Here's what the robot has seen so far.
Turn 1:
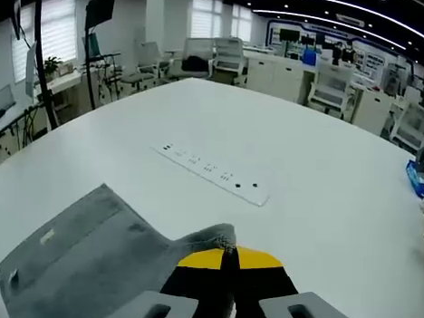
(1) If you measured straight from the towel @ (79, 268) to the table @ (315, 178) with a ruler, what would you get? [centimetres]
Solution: 48.4 cm
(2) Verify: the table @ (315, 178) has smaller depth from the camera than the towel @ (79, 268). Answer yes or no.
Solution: No
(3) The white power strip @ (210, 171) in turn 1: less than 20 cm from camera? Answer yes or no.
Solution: No
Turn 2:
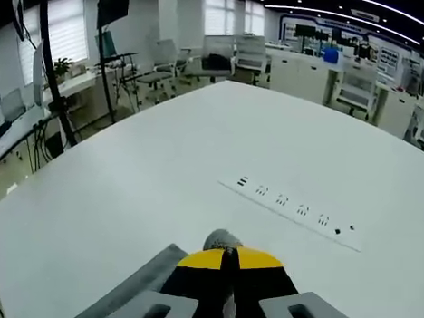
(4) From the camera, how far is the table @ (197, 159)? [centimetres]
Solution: 42.6 cm
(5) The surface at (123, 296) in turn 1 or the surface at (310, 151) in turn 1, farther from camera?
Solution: The surface at (310, 151) in turn 1
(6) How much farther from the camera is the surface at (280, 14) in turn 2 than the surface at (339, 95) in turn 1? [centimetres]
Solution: 344.6 cm
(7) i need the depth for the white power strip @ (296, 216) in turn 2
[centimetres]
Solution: 29.3 cm
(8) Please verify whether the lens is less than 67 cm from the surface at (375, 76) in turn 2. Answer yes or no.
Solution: No
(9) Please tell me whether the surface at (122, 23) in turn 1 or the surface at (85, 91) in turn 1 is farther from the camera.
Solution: The surface at (122, 23) in turn 1
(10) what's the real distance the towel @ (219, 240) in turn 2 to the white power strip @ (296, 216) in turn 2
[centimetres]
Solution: 22.5 cm
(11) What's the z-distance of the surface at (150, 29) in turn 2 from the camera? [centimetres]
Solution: 380.2 cm
